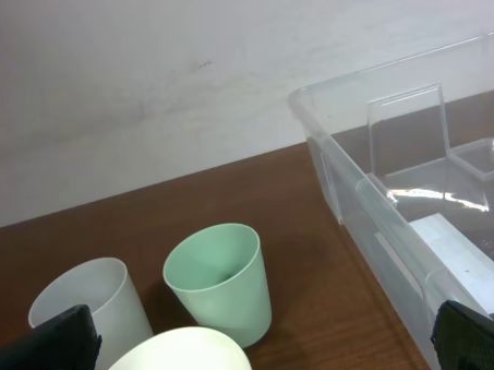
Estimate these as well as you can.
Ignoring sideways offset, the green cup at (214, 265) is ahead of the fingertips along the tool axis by 0.187 meters.
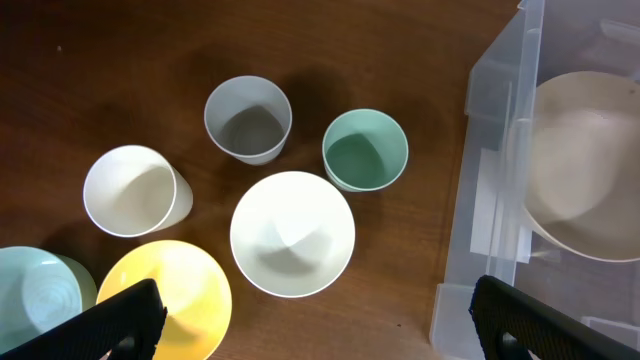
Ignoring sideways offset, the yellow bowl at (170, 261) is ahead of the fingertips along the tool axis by 0.193 meters.
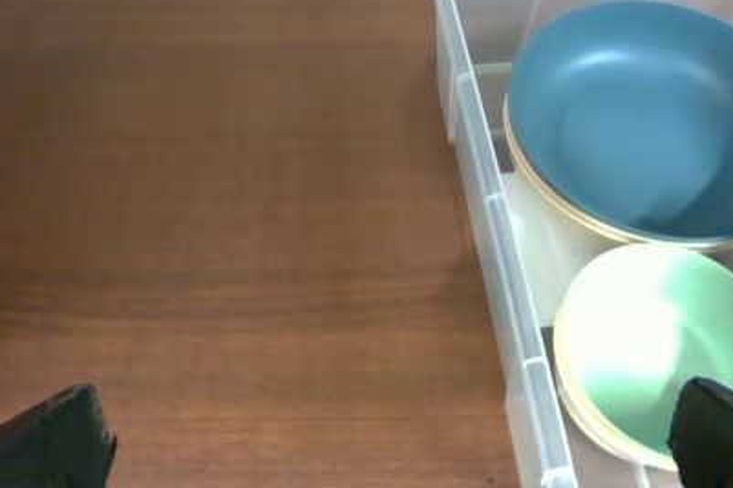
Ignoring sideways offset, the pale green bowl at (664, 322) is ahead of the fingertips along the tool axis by 0.236 meters.
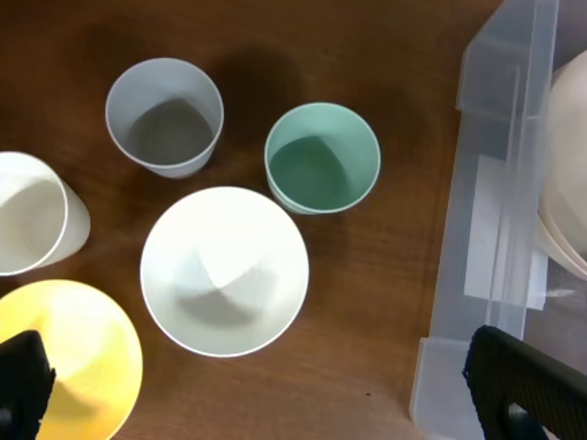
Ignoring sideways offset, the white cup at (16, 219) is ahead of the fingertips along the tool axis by 0.229 meters.
